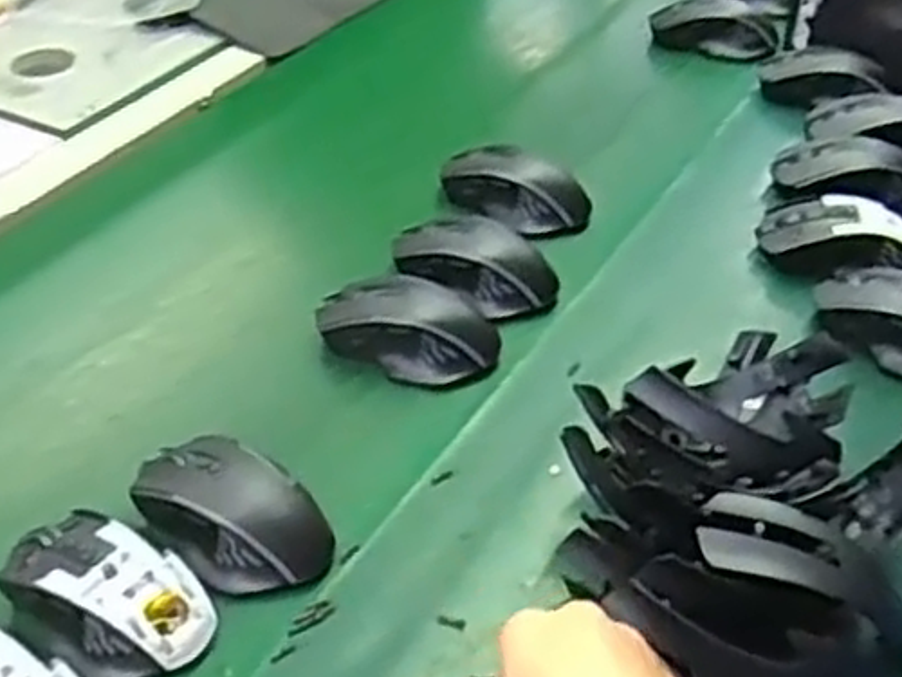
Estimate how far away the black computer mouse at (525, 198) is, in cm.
88.5
